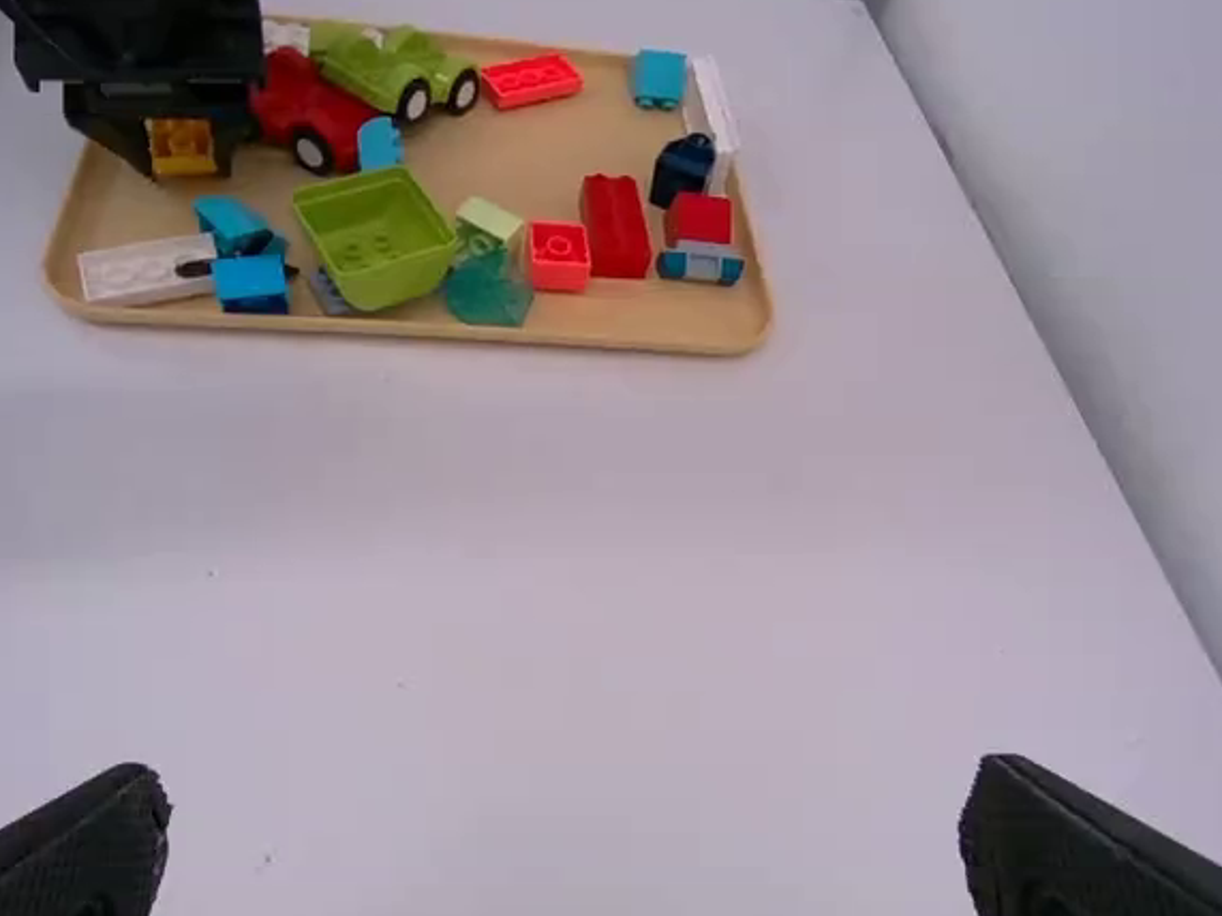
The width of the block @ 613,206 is 34 millimeters.
